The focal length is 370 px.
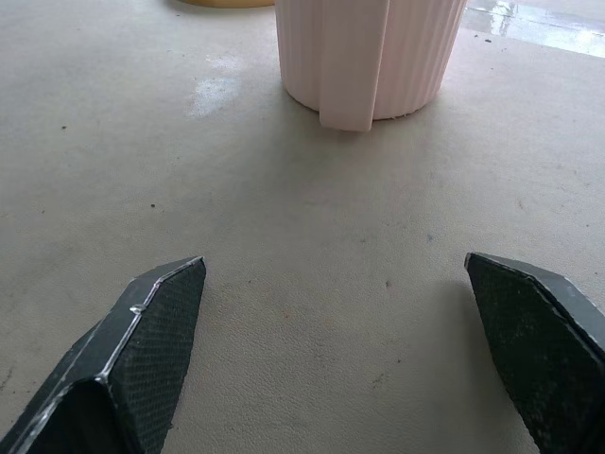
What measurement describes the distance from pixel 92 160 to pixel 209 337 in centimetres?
9.1

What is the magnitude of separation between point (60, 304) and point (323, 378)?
7.4cm

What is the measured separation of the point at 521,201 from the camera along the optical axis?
12.6cm

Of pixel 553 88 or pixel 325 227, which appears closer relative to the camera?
pixel 325 227

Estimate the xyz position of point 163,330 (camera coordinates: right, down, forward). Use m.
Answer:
(-0.026, 0.020, 0.073)

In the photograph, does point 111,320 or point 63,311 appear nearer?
point 111,320

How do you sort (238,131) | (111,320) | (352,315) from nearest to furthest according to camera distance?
(111,320)
(352,315)
(238,131)

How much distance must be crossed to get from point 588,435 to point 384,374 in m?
0.039

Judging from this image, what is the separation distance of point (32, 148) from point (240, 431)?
0.452ft

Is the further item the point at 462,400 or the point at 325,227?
the point at 325,227

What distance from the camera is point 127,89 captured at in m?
0.177

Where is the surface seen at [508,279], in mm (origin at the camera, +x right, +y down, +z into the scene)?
(45, 11, 79)

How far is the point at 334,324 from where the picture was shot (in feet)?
0.320

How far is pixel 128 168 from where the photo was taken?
0.457 feet

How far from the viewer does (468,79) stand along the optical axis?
0.180m

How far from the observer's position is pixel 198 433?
80 mm

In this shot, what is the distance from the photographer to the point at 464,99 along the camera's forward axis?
0.168 m

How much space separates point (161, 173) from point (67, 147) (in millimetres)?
45

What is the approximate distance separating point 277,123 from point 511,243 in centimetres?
9.9

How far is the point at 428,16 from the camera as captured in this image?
11.8 centimetres

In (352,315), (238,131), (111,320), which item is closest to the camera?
(111,320)

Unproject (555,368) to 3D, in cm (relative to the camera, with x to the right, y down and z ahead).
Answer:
(4.6, 2.5, 6.6)

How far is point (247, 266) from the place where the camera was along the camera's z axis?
0.359 feet
